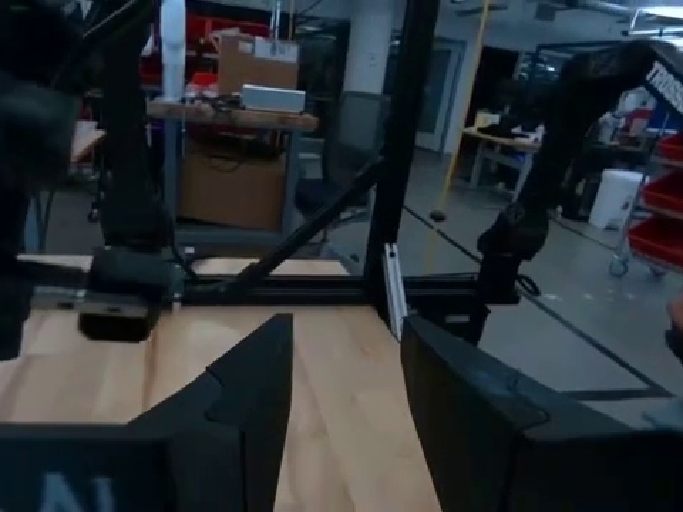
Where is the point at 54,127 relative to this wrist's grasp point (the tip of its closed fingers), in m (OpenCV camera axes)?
(-0.102, -0.065, 0.043)

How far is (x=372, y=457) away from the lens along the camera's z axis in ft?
1.479

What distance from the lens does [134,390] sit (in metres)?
0.485

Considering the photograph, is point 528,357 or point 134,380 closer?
point 134,380

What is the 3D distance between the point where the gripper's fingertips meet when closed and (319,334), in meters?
0.555

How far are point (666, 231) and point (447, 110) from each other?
268.4 centimetres

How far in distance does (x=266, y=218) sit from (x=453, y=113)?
12.235ft

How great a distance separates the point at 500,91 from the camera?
5489mm

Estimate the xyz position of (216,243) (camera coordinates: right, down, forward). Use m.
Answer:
(-0.668, -0.065, 2.428)

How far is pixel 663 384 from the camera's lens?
2437 millimetres

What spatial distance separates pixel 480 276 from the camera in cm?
86.0

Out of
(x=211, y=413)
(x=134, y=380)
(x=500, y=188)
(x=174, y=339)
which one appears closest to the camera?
(x=211, y=413)

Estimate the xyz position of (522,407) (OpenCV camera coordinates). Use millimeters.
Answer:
(25, 21, 66)

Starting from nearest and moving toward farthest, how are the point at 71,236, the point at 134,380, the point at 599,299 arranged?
1. the point at 134,380
2. the point at 71,236
3. the point at 599,299

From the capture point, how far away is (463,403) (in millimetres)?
76

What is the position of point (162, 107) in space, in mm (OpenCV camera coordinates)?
(-849, -705, 2135)

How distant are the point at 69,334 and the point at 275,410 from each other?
0.589 meters

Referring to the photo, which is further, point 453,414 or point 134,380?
point 134,380

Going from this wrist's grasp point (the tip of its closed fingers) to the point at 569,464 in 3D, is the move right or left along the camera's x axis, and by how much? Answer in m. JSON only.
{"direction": "right", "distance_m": 0.022}

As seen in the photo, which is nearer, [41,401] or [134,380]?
[41,401]

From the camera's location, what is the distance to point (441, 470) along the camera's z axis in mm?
85

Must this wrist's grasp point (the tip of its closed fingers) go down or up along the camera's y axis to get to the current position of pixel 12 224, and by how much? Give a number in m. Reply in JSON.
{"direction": "up", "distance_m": 0.033}

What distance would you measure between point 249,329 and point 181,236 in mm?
1936

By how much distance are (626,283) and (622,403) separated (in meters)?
1.983

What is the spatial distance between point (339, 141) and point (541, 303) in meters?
1.780

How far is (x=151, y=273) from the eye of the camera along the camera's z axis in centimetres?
19.6

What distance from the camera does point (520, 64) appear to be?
5421 mm
